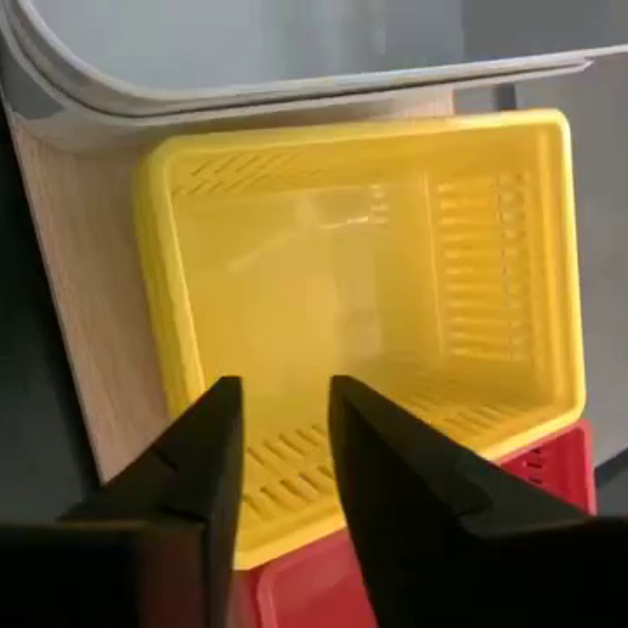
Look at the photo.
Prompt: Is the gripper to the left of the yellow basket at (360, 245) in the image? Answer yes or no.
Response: yes

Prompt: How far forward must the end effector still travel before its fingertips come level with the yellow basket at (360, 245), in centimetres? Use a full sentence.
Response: The gripper's remaining advance to be level with the yellow basket at (360, 245) is 14.8 centimetres.

